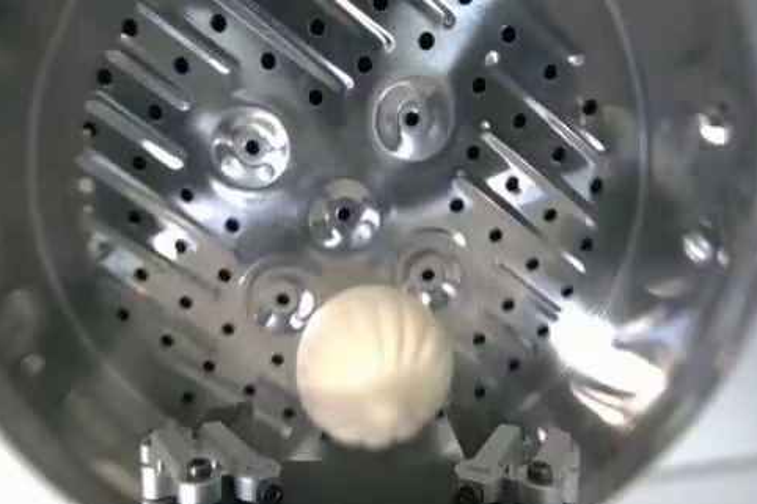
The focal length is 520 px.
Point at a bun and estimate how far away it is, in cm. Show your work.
Position in the image: (376, 366)
Endpoints: (363, 446), (385, 286)
Size in the image = sqrt((385 - 363)^2 + (446 - 286)^2) = 162 px
Actual size: about 7.4 cm
Distance = focal length * actual size / size in the image = 520 * 7.4 / 162 = 23.8 cm
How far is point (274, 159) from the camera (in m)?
0.23
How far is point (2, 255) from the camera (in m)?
0.21
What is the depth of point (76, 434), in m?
0.21
